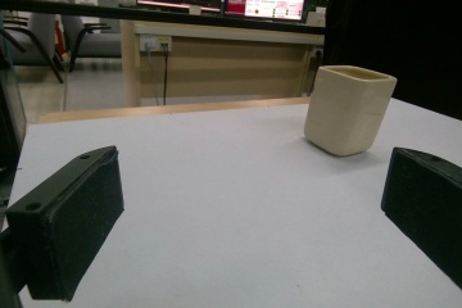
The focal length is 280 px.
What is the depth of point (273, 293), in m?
0.194
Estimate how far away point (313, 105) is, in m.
0.395
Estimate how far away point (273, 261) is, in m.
0.219
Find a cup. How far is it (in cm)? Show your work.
Location: (352, 93)
Edges: (311, 102), (382, 120)
Size in the image = sqrt((382 - 311)**2 + (120 - 102)**2) = 73 px
True size ~ 9.6 cm
Distance from the camera = focal length * true size / size in the image = 280 * 9.6 / 73 = 36.8 cm
